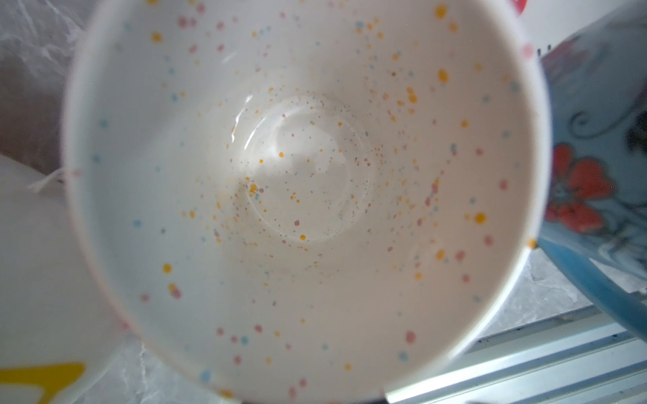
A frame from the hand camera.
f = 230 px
| camera depth of the point at (96,333) | 95 millimetres |
| distance from camera to the speckled cup at (297,175) | 129 millimetres |
| farther one between the point at (271,194) and the point at (499,368) | The point at (499,368) |
| the point at (334,174) range from camera | 130 millimetres |
| range the point at (271,194) to the point at (499,368) | 212 millimetres |
| the point at (253,167) z distance from camera | 126 millimetres |
| the point at (97,325) → the speckled cup at (297,175) length | 108 millimetres |
